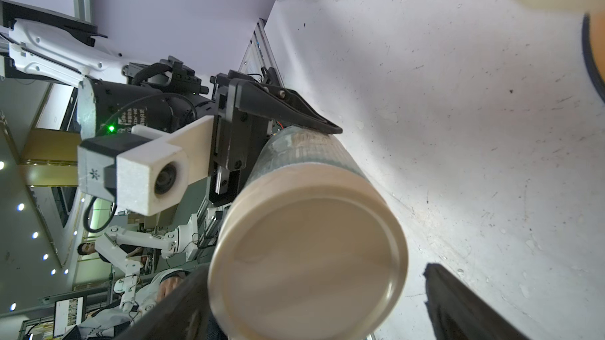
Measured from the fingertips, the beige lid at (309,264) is 1.0 cm away.
